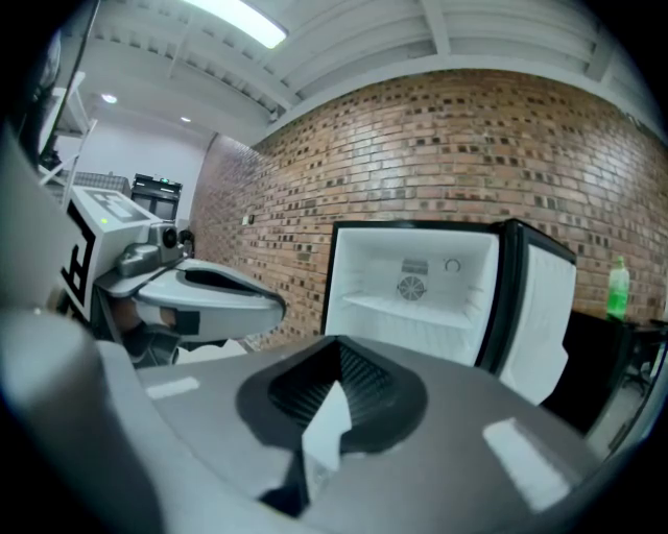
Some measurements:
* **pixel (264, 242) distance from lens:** 134 centimetres
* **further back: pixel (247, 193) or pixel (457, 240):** pixel (247, 193)
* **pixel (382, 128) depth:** 75 centimetres
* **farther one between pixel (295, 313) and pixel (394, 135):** pixel (295, 313)
